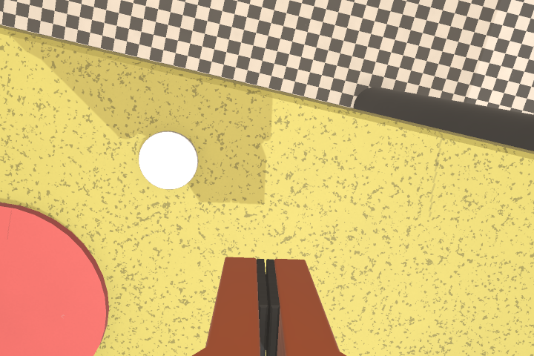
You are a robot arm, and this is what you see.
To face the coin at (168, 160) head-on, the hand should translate 0.035 meters to the left and 0.030 meters up.
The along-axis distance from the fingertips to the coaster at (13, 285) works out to 0.041 meters.
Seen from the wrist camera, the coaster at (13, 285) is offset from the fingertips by 0.099 meters to the left.
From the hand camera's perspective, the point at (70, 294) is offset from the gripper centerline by 0.025 meters down.
